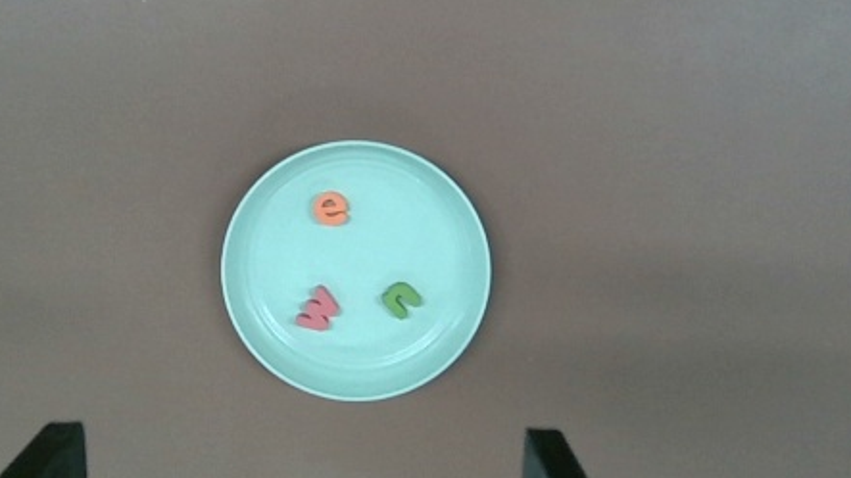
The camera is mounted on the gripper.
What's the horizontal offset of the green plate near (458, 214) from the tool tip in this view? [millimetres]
Something like 87 mm to the right.
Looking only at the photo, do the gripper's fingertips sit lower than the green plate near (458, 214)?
Yes.
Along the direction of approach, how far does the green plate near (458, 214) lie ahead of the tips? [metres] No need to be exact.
Approx. 0.39 m.
